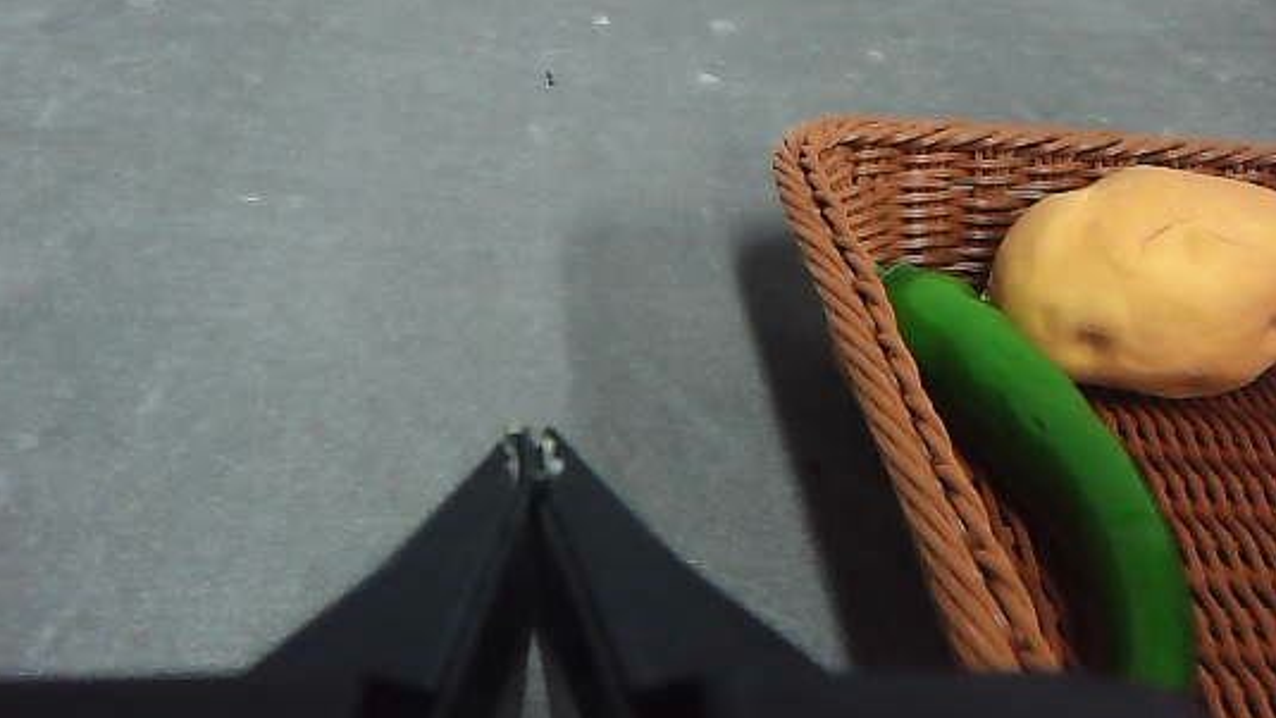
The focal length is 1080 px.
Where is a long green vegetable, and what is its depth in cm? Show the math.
Pixel: (1052, 447)
Edges: (928, 271), (1194, 672)
Span in pixels = √((1194 - 928)² + (672 - 271)²) = 481 px
Actual span ≈ 12.4 cm
Depth = focal length × actual span / span in pixels = 1080 × 12.4 / 481 = 27.8 cm
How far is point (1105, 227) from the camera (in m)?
0.302
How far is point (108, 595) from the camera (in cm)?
25.7
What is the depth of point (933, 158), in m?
0.357
